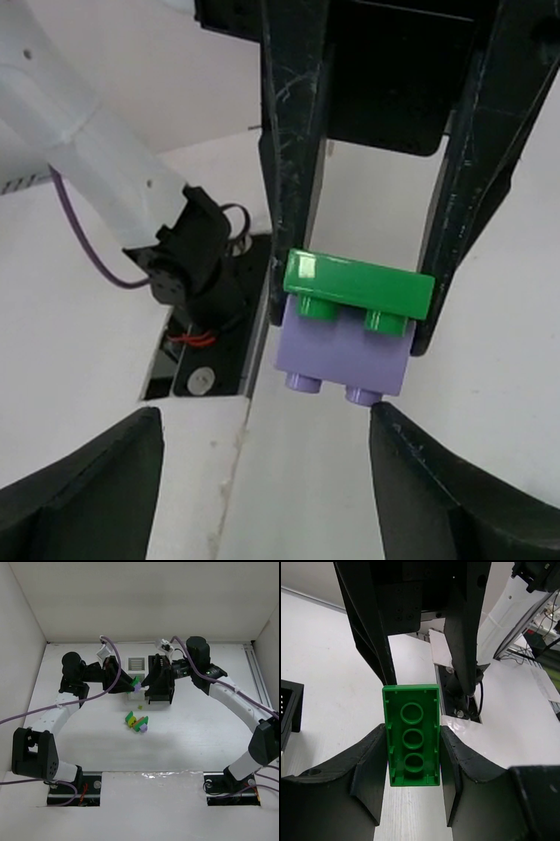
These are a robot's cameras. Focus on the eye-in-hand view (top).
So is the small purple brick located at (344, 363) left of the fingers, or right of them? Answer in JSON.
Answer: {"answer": "right"}
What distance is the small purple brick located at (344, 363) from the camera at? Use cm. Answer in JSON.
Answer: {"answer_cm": 14.2}
